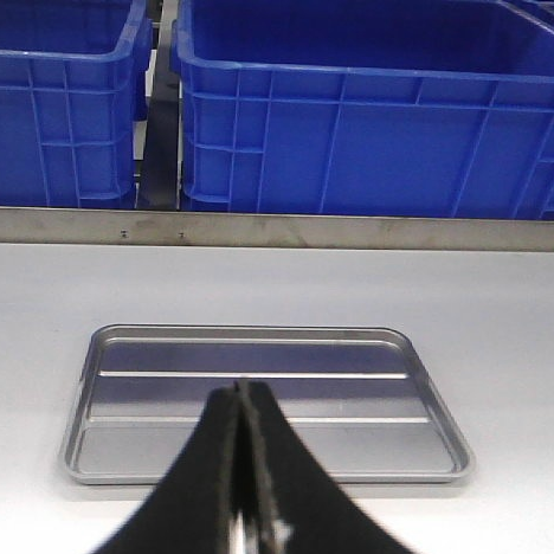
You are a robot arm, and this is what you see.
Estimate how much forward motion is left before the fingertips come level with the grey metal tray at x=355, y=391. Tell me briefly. Around 24.4 centimeters to go.
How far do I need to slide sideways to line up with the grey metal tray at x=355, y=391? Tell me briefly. Roughly 8.0 centimeters to the right.
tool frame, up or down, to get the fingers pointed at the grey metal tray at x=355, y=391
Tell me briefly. The gripper should go down.
